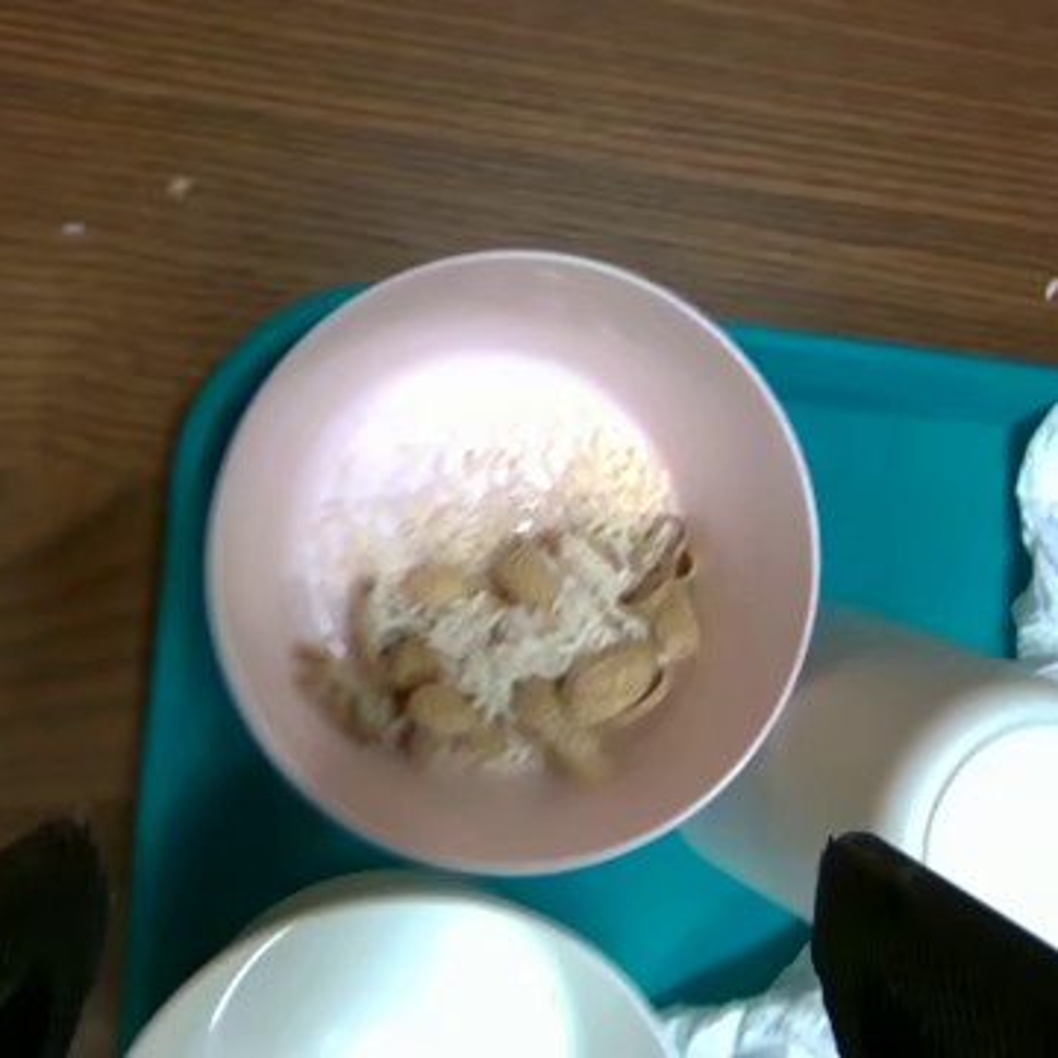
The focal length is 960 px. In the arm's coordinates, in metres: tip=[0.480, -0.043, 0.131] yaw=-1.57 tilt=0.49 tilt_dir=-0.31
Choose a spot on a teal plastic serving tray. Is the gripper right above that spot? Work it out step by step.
Teal plastic serving tray: at (915, 421)
Going straight down, the gripper lands at: (374, 688)
Gap right in the picture ~ 0.139 m
Gap up in the picture ~ 0.064 m
Picture right, in the arm's axes = (cos(yaw), sin(yaw)) = (cos(-1.57), sin(-1.57)) = (0.001, -1.000)
Picture up, in the arm's axes = (-sin(yaw), cos(yaw)) = (1.000, 0.001)
Move = gap right * picture right + gap up * picture up = 0.139 * (0.001, -1.000) + 0.064 * (1.000, 0.001) = (0.064, -0.139) m
Goal = tip + move = (0.480, -0.043) + (0.064, -0.139) = (0.544, -0.182) m
Distance to move = sqrt(0.064**2 + (-0.139)**2) = 0.153 m
Lined up (within 0.02 m)? 0.153 >= 0.02, so no
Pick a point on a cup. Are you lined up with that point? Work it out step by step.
Cup: at (941, 750)
Going straight down, the gripper lands at: (374, 688)
Gap right in the picture ~ 0.089 m
Gap up in the picture ~ -0.002 m
Picture right, in the arm's axes = (cos(yaw), sin(yaw)) = (cos(-1.57), sin(-1.57)) = (0.001, -1.000)
Picture up, in the arm's axes = (-sin(yaw), cos(yaw)) = (1.000, 0.001)
Move = gap right * picture right + gap up * picture up = 0.089 * (0.001, -1.000) + (-0.002) * (1.000, 0.001) = (-0.002, -0.089) m
Goal = tip + move = (0.480, -0.043) + (-0.002, -0.089) = (0.478, -0.132) m
Distance to move = sqrt((-0.002)**2 + (-0.089)**2) = 0.089 m
Lined up (within 0.02 m)? 0.089 >= 0.02, so no
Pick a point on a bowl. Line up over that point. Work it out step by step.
Bowl: at (498, 324)
Going straight down, the gripper lands at: (374, 688)
Gap right in the picture ~ 0.023 m
Gap up in the picture ~ 0.077 m
Picture right, in the arm's axes = (cos(yaw), sin(yaw)) = (cos(-1.57), sin(-1.57)) = (0.001, -1.000)
Picture up, in the arm's axes = (-sin(yaw), cos(yaw)) = (1.000, 0.001)
Move = gap right * picture right + gap up * picture up = 0.023 * (0.001, -1.000) + 0.077 * (1.000, 0.001) = (0.077, -0.023) m
Goal = tip + move = (0.480, -0.043) + (0.077, -0.023) = (0.557, -0.066) m
Distance to move = sqrt(0.077**2 + (-0.023)**2) = 0.080 m
Lined up before the move (within 0.02 m)? 0.080 >= 0.02, so no
